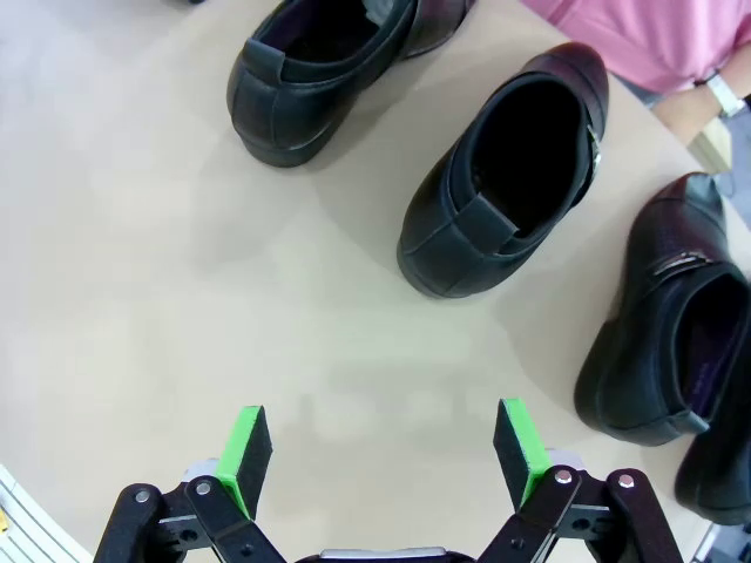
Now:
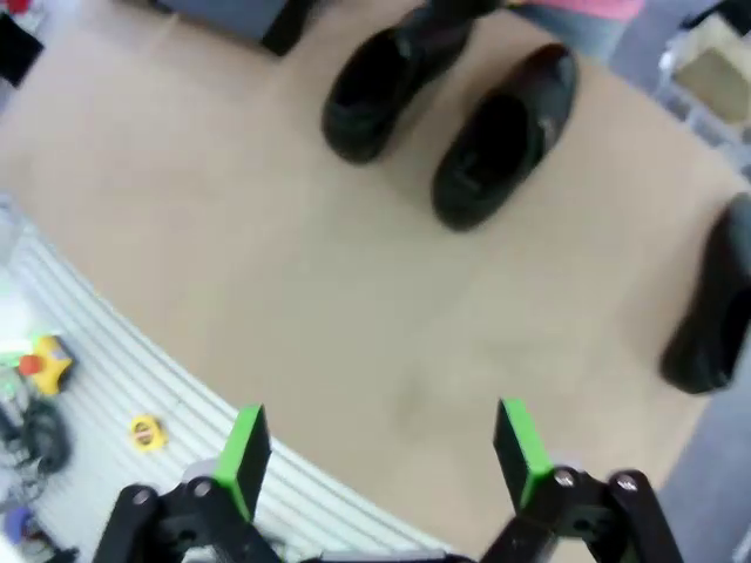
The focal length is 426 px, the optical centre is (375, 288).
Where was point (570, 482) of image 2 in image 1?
on the gripper
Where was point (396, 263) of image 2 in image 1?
[330, 340]
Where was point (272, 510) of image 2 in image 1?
out of view
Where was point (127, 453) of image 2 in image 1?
out of view
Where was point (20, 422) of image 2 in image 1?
out of view
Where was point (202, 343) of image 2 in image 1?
[21, 427]
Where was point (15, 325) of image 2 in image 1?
out of view
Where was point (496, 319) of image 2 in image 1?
[485, 439]
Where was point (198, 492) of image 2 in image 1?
on the gripper
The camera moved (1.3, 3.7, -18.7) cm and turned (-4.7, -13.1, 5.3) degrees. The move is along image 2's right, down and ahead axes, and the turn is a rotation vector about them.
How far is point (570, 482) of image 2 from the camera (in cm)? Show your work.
Match in image 1: it moves with the camera, so can't triangulate
Depth by eye ≈ 9.1 cm
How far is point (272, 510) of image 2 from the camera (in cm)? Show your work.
Match in image 1: out of view, so can't triangulate
Depth by eye ≈ 57.2 cm
